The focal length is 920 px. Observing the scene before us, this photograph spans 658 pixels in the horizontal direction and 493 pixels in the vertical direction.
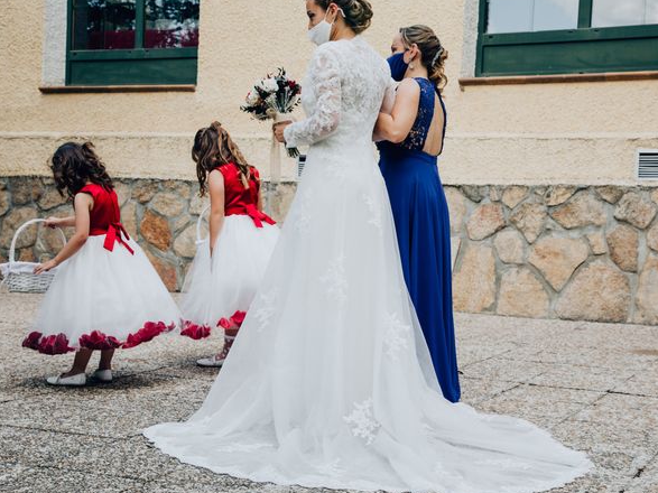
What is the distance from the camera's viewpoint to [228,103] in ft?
32.1

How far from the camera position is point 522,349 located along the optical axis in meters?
6.70

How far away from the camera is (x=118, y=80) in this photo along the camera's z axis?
10.5 metres

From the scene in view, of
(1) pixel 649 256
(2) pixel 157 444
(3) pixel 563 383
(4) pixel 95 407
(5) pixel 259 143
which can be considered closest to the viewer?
(2) pixel 157 444

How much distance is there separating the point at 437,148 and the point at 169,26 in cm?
665

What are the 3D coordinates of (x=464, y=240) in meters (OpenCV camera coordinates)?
(1.28, -0.06, 8.64)

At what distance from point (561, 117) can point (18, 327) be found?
5034 millimetres

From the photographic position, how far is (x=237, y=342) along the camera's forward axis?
13.4 ft

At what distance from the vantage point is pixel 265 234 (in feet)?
19.0

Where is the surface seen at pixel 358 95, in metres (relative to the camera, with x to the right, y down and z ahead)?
(0.13, -0.65, 3.95)

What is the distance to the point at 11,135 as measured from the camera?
418 inches

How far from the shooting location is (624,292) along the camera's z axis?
807 cm

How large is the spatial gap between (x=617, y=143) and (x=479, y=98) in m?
1.36

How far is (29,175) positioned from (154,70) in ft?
6.15

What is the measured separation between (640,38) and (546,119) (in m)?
1.08

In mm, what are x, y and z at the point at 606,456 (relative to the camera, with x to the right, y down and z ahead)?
(1160, 877, 3837)

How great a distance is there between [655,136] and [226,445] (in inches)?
220

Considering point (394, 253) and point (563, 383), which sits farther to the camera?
point (563, 383)

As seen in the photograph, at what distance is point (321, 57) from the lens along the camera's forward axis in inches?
153

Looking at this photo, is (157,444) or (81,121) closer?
(157,444)

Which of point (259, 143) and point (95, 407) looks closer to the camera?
point (95, 407)

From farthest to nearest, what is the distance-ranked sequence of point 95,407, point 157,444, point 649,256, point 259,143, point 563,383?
1. point 259,143
2. point 649,256
3. point 563,383
4. point 95,407
5. point 157,444

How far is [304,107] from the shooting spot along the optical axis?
4051 millimetres
